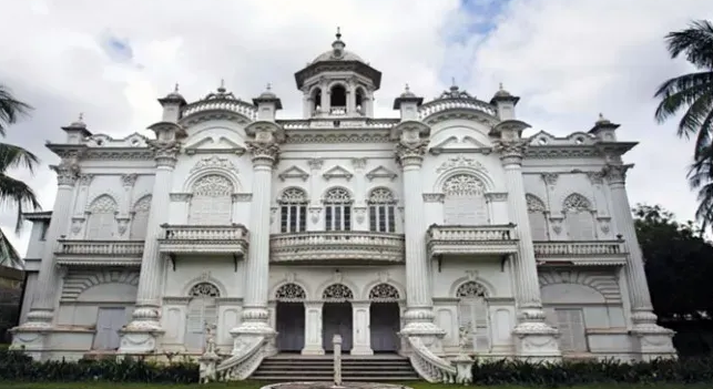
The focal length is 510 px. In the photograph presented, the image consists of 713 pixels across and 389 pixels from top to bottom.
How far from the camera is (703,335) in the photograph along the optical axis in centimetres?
2257

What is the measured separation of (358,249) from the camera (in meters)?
17.5

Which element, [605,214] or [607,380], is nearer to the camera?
[607,380]

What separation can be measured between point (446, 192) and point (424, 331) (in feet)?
17.8

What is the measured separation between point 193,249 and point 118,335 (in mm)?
4543

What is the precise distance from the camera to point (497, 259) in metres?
18.3

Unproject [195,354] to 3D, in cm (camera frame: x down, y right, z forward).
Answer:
(540, -545, 1716)

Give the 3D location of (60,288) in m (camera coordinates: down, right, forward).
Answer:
(3.54, -11.15, 18.88)

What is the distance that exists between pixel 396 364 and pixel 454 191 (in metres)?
6.91

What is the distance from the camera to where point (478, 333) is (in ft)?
57.7

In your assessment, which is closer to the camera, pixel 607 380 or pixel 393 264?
pixel 607 380

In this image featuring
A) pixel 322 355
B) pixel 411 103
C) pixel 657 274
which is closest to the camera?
pixel 322 355

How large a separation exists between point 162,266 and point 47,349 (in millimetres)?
4912

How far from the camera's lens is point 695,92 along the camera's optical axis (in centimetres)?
1504

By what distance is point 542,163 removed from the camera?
21.0 metres

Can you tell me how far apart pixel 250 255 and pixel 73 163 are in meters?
8.77

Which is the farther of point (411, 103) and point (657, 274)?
point (657, 274)

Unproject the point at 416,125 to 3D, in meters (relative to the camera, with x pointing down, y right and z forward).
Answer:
(-2.60, 2.25, 19.04)

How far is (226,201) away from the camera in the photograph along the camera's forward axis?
19076mm

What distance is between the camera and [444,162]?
19494mm

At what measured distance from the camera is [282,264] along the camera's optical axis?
1821cm

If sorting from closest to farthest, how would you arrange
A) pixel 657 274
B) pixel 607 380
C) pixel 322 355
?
pixel 607 380, pixel 322 355, pixel 657 274

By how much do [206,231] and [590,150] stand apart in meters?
15.4
